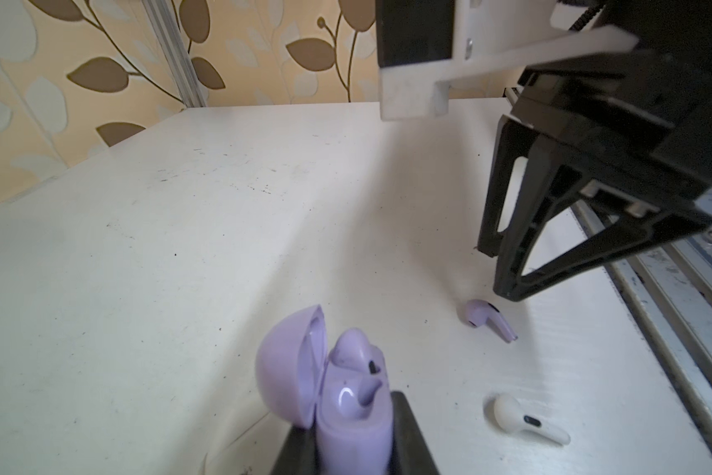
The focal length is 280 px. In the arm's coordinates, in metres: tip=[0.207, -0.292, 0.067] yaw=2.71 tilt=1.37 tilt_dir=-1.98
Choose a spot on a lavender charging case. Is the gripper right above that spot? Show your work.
Lavender charging case: at (315, 387)
Spot straight below the gripper: (355, 406)
Offset right in the image ≈ -0.011 m
Offset up in the image ≈ -0.002 m
Image right, in the arm's axes = (cos(yaw), sin(yaw)) = (cos(2.71), sin(2.71)) = (-0.908, 0.418)
Image up, in the arm's axes = (-sin(yaw), cos(yaw)) = (-0.418, -0.908)
Move = offset right × image right + offset up × image up = -0.011 × (-0.908, 0.418) + (-0.002) × (-0.418, -0.908) = (0.011, -0.003) m
New position = tip + move = (0.207, -0.292) + (0.011, -0.003) = (0.218, -0.295) m
Length of the move = √(0.011² + (-0.003)²) = 0.011 m
Lined up (within 0.02 m)? 0.011 < 0.02, so yes
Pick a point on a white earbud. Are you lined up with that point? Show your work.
White earbud: at (515, 421)
Spot straight below the gripper: (355, 406)
Offset right in the image ≈ 0.070 m
Offset up in the image ≈ 0.013 m (measured parallel to the ground, though from here the point appears below the landing spot)
Image right, in the arm's axes = (cos(yaw), sin(yaw)) = (cos(2.71), sin(2.71)) = (-0.908, 0.418)
Image up, in the arm's axes = (-sin(yaw), cos(yaw)) = (-0.418, -0.908)
Move = offset right × image right + offset up × image up = 0.070 × (-0.908, 0.418) + 0.013 × (-0.418, -0.908) = (-0.069, 0.017) m
New position = tip + move = (0.207, -0.292) + (-0.069, 0.017) = (0.138, -0.275) m
Length of the move = √((-0.069)² + 0.017²) = 0.071 m
Lined up (within 0.02 m)? 0.071 ≥ 0.02, so no
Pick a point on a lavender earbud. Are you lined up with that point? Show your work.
Lavender earbud: at (481, 312)
Spot straight below the gripper: (355, 406)
Offset right in the image ≈ 0.074 m
Offset up in the image ≈ 0.069 m
Image right, in the arm's axes = (cos(yaw), sin(yaw)) = (cos(2.71), sin(2.71)) = (-0.908, 0.418)
Image up, in the arm's axes = (-sin(yaw), cos(yaw)) = (-0.418, -0.908)
Move = offset right × image right + offset up × image up = 0.074 × (-0.908, 0.418) + 0.069 × (-0.418, -0.908) = (-0.096, -0.032) m
New position = tip + move = (0.207, -0.292) + (-0.096, -0.032) = (0.111, -0.324) m
Length of the move = √((-0.096)² + (-0.032)²) = 0.101 m
Lined up (within 0.02 m)? 0.101 ≥ 0.02, so no
